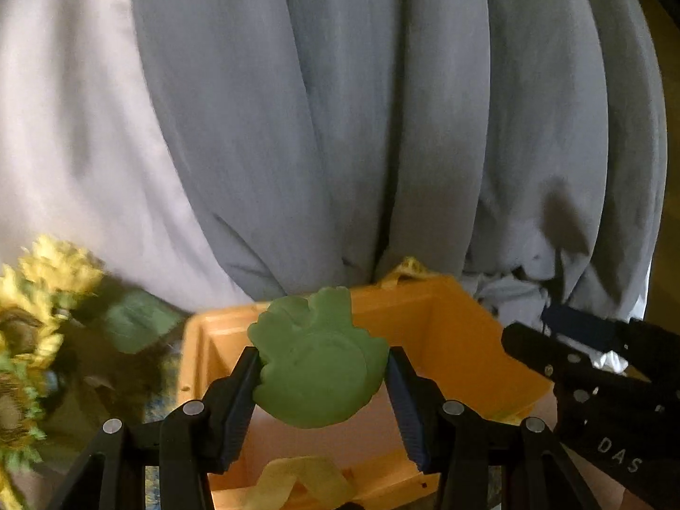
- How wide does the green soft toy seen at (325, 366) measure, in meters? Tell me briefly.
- Best guess: 0.048 meters.
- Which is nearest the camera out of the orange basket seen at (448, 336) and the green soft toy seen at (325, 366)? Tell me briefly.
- The green soft toy is closer.
